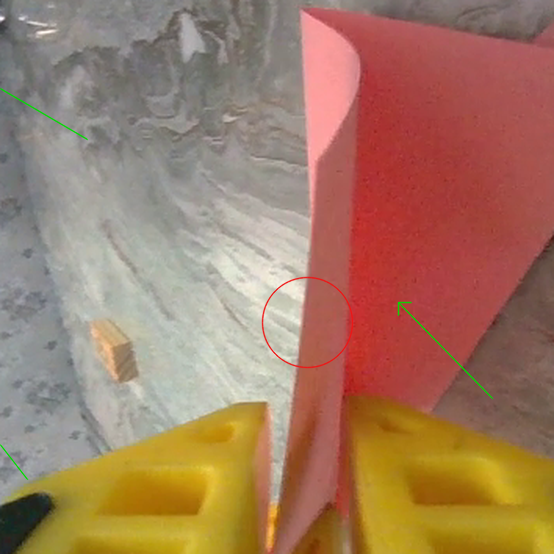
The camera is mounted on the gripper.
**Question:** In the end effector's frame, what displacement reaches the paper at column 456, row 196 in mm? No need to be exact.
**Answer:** 26 mm to the right, 26 mm up, 27 mm forward

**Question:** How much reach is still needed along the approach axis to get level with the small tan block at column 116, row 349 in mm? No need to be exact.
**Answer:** ~273 mm

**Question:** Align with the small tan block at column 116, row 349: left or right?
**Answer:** left

